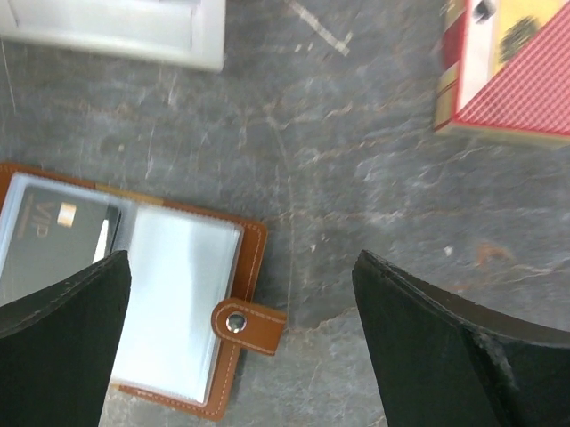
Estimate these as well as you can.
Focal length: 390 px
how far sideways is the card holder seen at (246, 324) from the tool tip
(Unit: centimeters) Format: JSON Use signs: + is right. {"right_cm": 0.2}
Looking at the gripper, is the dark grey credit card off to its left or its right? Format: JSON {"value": "left"}
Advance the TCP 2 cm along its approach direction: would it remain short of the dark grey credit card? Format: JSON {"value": true}
